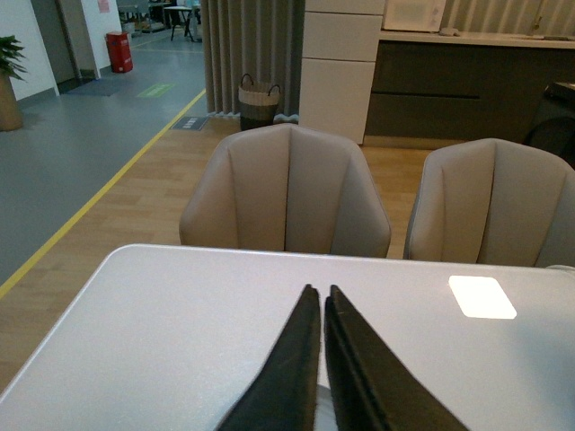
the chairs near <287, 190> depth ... 86.5 cm.
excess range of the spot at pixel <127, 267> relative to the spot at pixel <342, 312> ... 60.3 cm.
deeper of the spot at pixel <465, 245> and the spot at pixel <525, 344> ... The spot at pixel <465, 245>.
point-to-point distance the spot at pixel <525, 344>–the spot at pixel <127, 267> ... 69.7 cm.
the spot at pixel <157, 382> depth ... 48.1 cm.
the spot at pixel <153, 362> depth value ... 50.9 cm.
